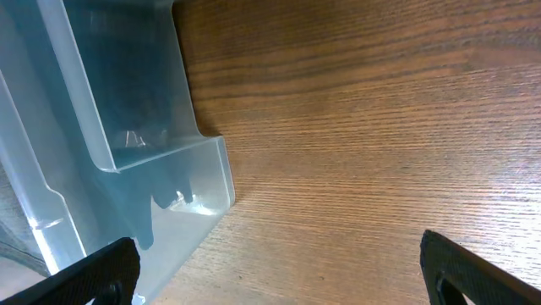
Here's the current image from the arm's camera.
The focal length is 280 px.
closer to viewer the spot at pixel (394,133) vs the spot at pixel (177,39):
spot at pixel (394,133)
